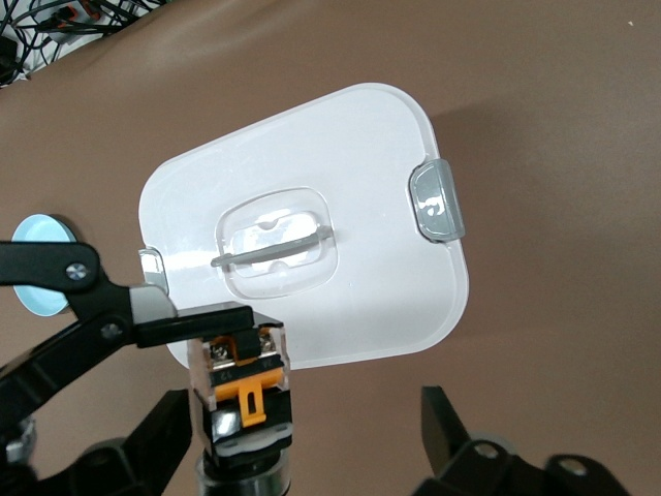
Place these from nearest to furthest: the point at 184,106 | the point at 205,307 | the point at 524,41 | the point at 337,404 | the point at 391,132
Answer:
1. the point at 205,307
2. the point at 391,132
3. the point at 524,41
4. the point at 337,404
5. the point at 184,106

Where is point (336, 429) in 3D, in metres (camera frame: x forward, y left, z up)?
(0.535, -0.004, -0.241)

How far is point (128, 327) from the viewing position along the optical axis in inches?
7.20

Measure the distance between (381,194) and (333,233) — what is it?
0.055 m

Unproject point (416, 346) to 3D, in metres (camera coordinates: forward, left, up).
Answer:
(0.336, -0.070, -0.081)

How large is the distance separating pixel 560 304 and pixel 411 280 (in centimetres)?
20.7

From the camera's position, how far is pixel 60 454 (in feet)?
2.458

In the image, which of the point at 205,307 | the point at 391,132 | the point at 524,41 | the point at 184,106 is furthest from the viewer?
the point at 184,106

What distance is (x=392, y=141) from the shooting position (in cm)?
33.1

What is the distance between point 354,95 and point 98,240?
55.3 centimetres

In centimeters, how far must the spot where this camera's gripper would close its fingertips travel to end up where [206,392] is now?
4.3

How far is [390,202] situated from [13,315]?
823 mm

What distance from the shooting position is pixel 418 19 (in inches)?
18.38

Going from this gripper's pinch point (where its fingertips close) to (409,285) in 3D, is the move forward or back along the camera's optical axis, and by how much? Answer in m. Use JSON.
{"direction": "forward", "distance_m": 0.170}

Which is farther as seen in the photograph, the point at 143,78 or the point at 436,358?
the point at 143,78

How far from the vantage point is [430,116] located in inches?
18.44

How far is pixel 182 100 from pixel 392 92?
394 mm

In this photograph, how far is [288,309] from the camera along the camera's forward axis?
0.380 metres

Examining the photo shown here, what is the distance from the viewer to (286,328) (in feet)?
1.253

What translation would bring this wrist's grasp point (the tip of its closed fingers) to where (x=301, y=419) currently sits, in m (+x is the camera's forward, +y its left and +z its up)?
(0.391, 0.034, -0.176)

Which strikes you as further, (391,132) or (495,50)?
(495,50)

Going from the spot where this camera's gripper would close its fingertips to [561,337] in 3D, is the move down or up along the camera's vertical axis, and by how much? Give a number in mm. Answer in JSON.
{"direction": "down", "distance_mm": 35}

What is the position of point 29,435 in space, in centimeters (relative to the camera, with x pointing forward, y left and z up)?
(17.9, 13.7, -8.4)

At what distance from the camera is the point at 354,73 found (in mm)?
499

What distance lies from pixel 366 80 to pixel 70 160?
1.778 ft

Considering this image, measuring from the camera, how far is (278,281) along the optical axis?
382mm
